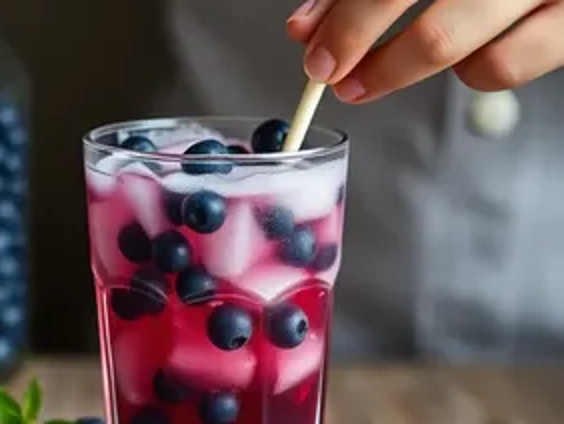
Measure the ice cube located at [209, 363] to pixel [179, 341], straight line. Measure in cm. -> 1.2
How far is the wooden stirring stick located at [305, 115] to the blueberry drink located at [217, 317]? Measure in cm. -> 6.9
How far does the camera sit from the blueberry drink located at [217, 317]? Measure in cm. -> 83.1
